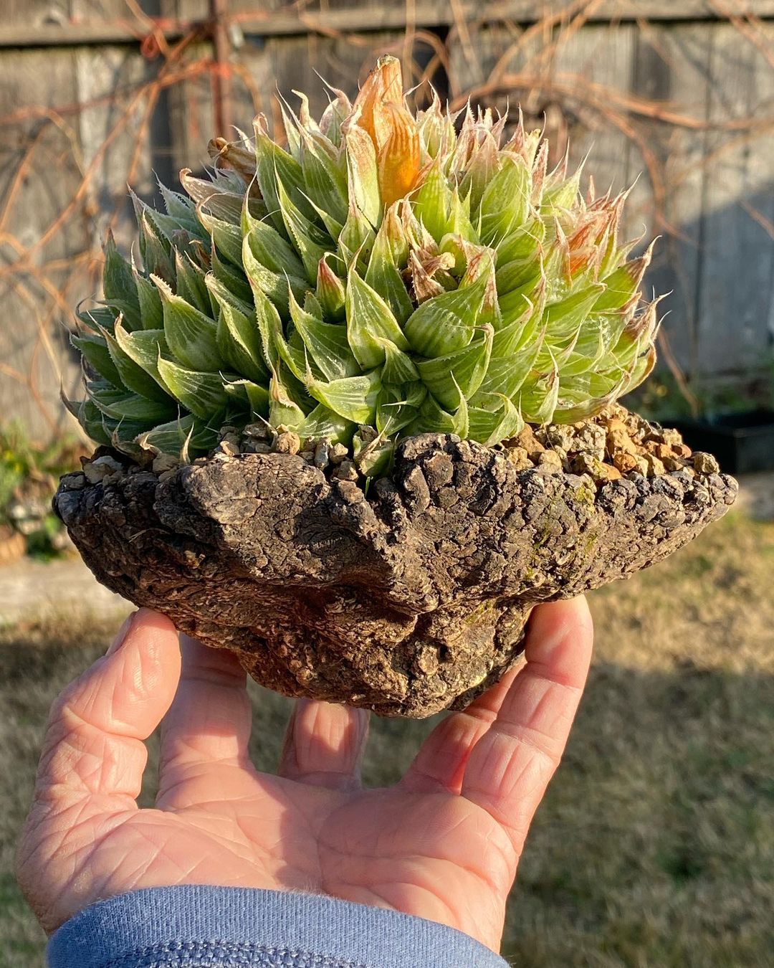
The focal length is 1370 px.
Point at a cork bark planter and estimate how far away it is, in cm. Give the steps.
Position in the image: (373, 561)
Edges: (93, 566), (732, 503)
Size in the image = √((732 - 93)² + (566 - 503)²) = 642 px
True size ≈ 14.3 cm
Distance from the camera = focal length · true size / size in the image = 1370 · 14.3 / 642 = 30.5 cm
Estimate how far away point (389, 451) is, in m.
0.30
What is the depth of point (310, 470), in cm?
29.4
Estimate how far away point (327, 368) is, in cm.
30.1
